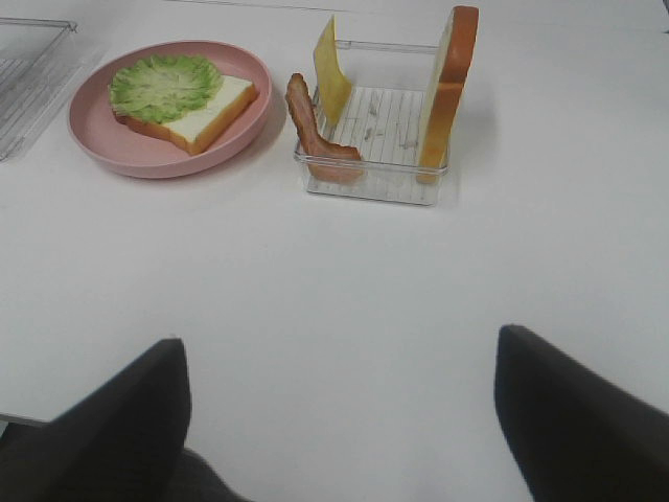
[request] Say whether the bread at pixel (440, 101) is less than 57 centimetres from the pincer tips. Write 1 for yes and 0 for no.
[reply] 1
